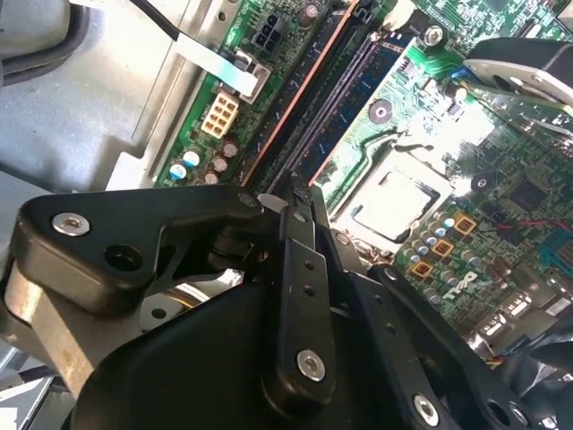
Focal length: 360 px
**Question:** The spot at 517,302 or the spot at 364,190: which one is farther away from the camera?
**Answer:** spot at 517,302

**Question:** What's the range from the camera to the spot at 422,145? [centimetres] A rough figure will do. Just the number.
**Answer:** 18

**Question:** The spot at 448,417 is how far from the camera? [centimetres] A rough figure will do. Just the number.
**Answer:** 6

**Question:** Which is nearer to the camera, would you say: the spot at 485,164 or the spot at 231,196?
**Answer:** spot at 231,196

